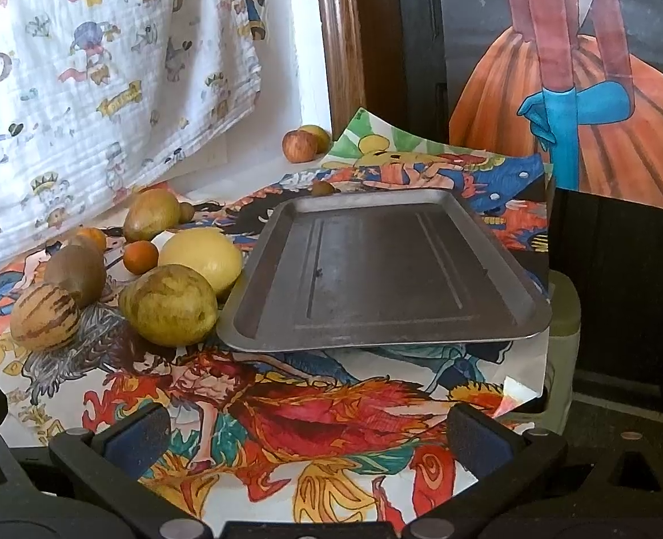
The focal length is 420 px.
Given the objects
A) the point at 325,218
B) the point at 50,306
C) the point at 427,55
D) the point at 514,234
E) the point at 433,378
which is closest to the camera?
the point at 433,378

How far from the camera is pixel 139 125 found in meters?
0.490

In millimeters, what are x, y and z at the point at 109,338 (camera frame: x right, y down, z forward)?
(-150, 45, 260)

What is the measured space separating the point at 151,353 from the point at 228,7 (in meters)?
0.576

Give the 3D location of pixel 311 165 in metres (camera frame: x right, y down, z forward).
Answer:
(-0.033, -0.178, 0.719)

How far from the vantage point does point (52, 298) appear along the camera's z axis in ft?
0.801

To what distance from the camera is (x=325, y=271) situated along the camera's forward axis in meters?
0.340

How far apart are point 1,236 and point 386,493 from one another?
44.8 cm

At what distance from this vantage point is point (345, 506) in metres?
0.149

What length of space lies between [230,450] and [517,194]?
404 millimetres

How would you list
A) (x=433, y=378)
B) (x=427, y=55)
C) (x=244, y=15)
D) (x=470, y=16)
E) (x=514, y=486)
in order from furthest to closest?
1. (x=427, y=55)
2. (x=470, y=16)
3. (x=244, y=15)
4. (x=433, y=378)
5. (x=514, y=486)

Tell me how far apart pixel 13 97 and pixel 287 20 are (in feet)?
1.841

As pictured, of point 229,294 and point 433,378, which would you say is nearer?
point 433,378

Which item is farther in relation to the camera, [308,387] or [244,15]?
[244,15]

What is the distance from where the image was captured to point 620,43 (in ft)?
2.063

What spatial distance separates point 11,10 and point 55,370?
0.397m

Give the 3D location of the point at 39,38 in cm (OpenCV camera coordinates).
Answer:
(-31.6, -26.7, 34.0)

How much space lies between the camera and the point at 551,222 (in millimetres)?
876

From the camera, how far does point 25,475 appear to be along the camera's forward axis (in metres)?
0.055

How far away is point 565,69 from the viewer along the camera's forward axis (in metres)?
0.719

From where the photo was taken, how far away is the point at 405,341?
0.240m

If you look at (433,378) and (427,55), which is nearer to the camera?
(433,378)

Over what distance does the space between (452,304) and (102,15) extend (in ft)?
1.656
